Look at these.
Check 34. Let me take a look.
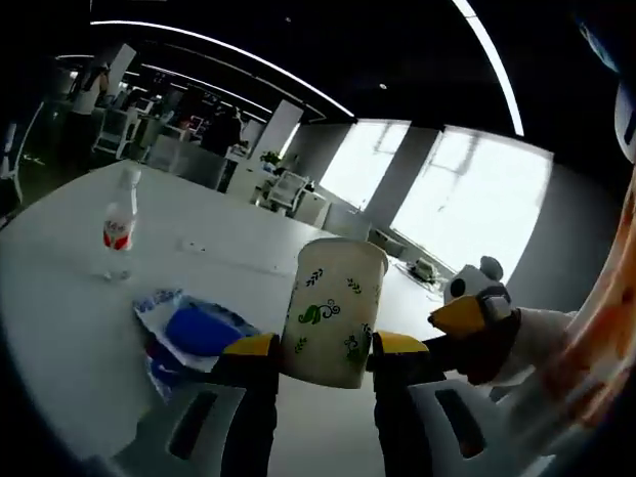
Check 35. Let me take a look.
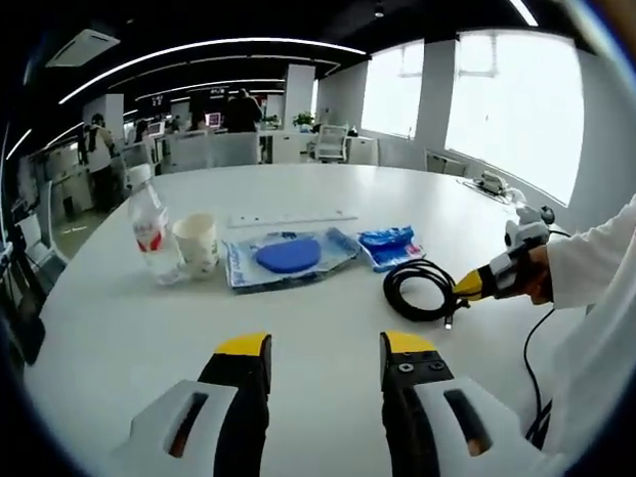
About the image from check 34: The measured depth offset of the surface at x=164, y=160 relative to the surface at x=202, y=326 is 58.2 centimetres.
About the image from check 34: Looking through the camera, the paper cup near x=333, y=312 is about 10.1 centimetres away.
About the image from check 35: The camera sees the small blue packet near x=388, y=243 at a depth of 37.7 centimetres.
